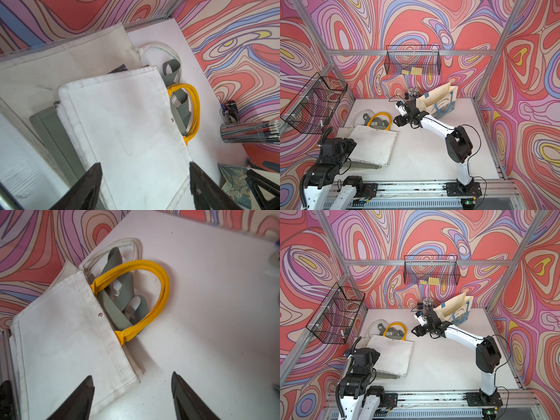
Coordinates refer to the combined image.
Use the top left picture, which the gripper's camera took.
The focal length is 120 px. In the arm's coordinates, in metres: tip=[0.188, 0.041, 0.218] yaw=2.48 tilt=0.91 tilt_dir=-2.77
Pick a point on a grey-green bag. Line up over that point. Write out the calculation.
Grey-green bag: at (53, 127)
Going straight down, the gripper lands at: (99, 153)
Offset right in the image ~ -0.077 m
Offset up in the image ~ 0.042 m
Image right, in the arm's axes = (cos(yaw), sin(yaw)) = (cos(2.48), sin(2.48)) = (-0.789, 0.614)
Image up, in the arm's axes = (-sin(yaw), cos(yaw)) = (-0.614, -0.789)
Move = offset right * image right + offset up * image up = -0.077 * (-0.789, 0.614) + 0.042 * (-0.614, -0.789) = (0.035, -0.080) m
Target = tip + move = (0.188, 0.041) + (0.035, -0.080) = (0.223, -0.039) m
Length of the move = sqrt(0.035**2 + (-0.080)**2) = 0.087 m
Lined up to begin with (within 0.02 m)? 0.087 >= 0.02, so no
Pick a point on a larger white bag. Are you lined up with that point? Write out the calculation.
Larger white bag: at (48, 63)
Going straight down, the gripper lands at: (99, 153)
Offset right in the image ~ -0.108 m
Offset up in the image ~ 0.164 m
Image right, in the arm's axes = (cos(yaw), sin(yaw)) = (cos(2.48), sin(2.48)) = (-0.789, 0.614)
Image up, in the arm's axes = (-sin(yaw), cos(yaw)) = (-0.614, -0.789)
Move = offset right * image right + offset up * image up = -0.108 * (-0.789, 0.614) + 0.164 * (-0.614, -0.789) = (-0.015, -0.196) m
Target = tip + move = (0.188, 0.041) + (-0.015, -0.196) = (0.173, -0.155) m
Length of the move = sqrt((-0.015)**2 + (-0.196)**2) = 0.197 m
Lined up (within 0.02 m)? 0.197 >= 0.02, so no
